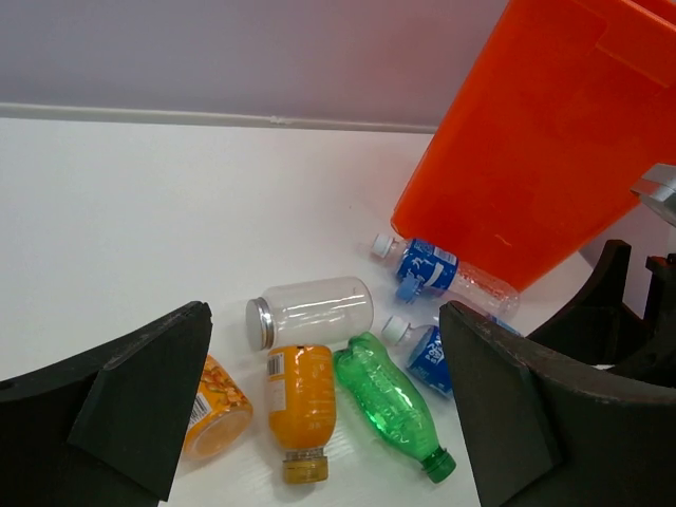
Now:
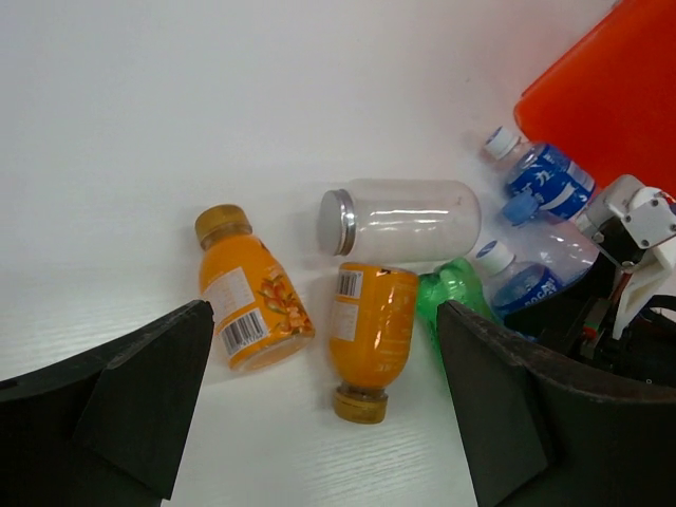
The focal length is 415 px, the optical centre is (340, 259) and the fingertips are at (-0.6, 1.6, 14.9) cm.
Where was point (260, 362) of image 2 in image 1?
[210, 445]
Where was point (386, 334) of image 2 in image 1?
[311, 397]
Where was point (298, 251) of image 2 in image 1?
[234, 355]
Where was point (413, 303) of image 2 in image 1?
[330, 370]
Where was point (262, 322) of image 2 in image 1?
[205, 401]
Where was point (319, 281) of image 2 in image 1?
[253, 376]
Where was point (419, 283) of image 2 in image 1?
[333, 355]
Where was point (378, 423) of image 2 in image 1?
[323, 480]
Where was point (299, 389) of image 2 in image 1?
[250, 470]
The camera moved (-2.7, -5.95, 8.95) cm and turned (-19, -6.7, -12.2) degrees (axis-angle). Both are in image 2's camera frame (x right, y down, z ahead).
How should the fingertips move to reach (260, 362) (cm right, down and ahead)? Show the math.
In image 1: (210, 445)
Lens distortion: small
Corrected for the turn = (210, 445) rotated by (19, 6.7, 12.2) degrees = (251, 271)
Shift in y = 271 − 362 = -91 px
Pixels from centre = 271 − 259 = 12 px
Depth = (focal length × move down − pixels from centre × move ahead) ÷ shift = (415 × (-5.95) − 12 × 8.95) ÷ (-91) = (-2469.25 − 107.4) ÷ (-91) = -2576.65 ÷ (-91) = 28.3 cm
Right of the camera = (x − centre x) × depth ÷ focal length = (260 − 340) × 28.3 ÷ 415 = -5.5 cm
Down from the camera = (y − centre y) × depth ÷ focal length = (362 − 259) × 28.3 ÷ 415 = 7.0 cm
Offset = (right, down, depth) − fingertips = (-5.5, 7.0, 28.3) − (-0.6, 1.6, 14.9) = (-4.9, 5.4, 13.4) cm
Would the fingertips close on that exact spot? no
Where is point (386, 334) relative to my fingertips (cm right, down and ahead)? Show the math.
In image 1: (311, 397)
Lens distortion: small
Corrected for the turn = (311, 397) rotated by (19, 6.7, 12.2) degrees = (347, 252)
Shift in y = 252 − 334 = -82 px
Pixels from centre = 252 − 259 = -7 px
Depth = (focal length × move down − pixels from centre × move ahead) ÷ shift = (415 × (-5.95) − (-7) × 8.95) ÷ (-82) = (-2469.25 − (-62.65)) ÷ (-82) = -2406.6 ÷ (-82) = 29.3 cm
Right of the camera = (x − centre x) × depth ÷ focal length = (386 − 340) × 29.3 ÷ 415 = 3.2 cm
Down from the camera = (y − centre y) × depth ÷ focal length = (334 − 259) × 29.3 ÷ 415 = 5.3 cm
Offset = (right, down, depth) − fingertips = (3.2, 5.3, 29.3) − (-0.6, 1.6, 14.9) = (3.8, 3.7, 14.4) cm
Would the fingertips close on that exact spot? no
